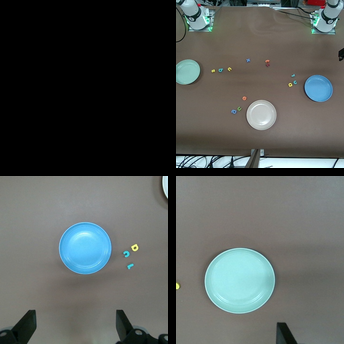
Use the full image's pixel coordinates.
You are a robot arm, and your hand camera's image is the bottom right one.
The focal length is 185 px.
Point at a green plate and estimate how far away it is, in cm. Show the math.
Position in the image: (239, 280)
Edges: (204, 280), (275, 280)
Span in the image = 275 − 204 = 71 px
True span ≈ 19.9 cm
Depth = focal length × true span / span in the image = 185 × 19.9 / 71 = 51.9 cm
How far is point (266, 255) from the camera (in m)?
0.528
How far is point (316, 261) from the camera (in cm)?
53.8
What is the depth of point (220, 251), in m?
0.520
